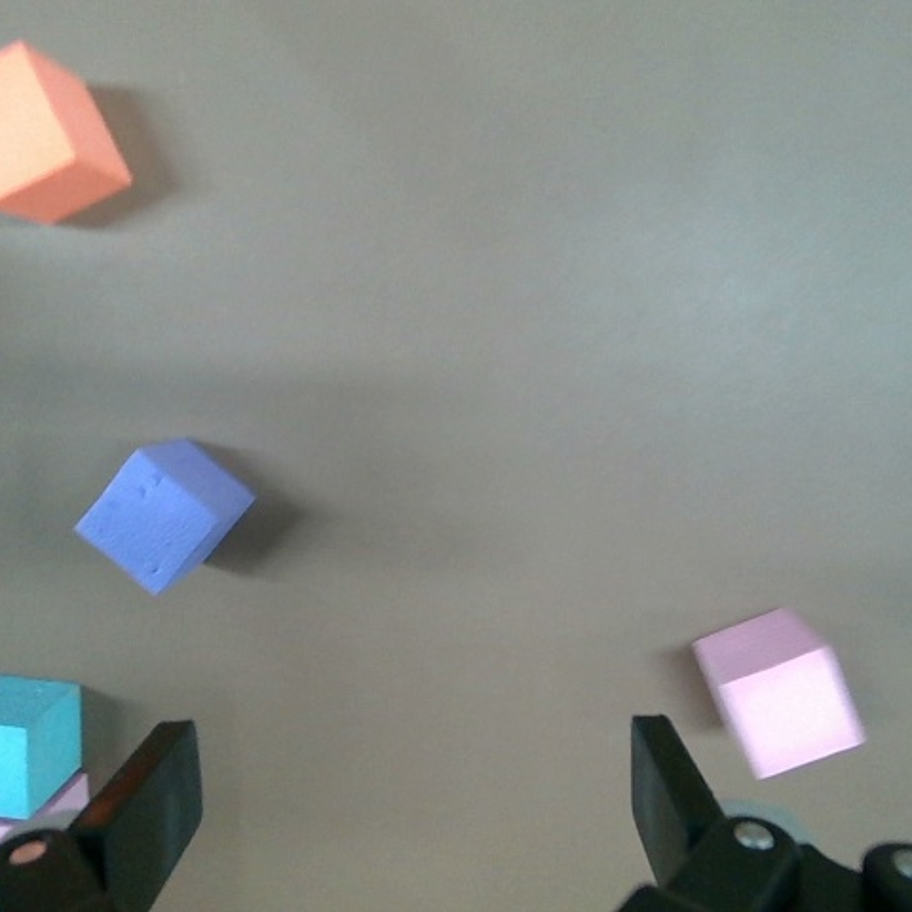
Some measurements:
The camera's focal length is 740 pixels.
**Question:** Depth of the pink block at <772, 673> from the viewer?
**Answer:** 0.399 meters

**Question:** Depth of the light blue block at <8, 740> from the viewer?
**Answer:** 0.435 meters

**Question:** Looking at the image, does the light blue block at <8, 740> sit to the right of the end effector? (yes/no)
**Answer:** No

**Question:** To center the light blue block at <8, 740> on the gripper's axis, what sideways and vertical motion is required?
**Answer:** 0.260 meters left, 0.139 meters down

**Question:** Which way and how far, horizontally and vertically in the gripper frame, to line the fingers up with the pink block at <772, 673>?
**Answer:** 0.180 meters right, 0.084 meters down

